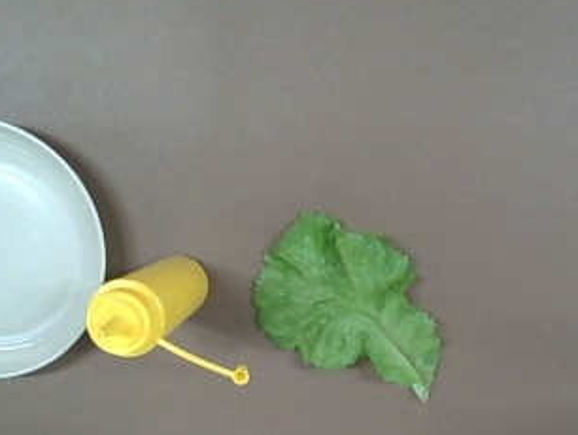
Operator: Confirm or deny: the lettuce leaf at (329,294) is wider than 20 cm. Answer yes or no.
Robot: No.
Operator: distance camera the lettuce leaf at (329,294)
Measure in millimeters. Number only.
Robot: 564
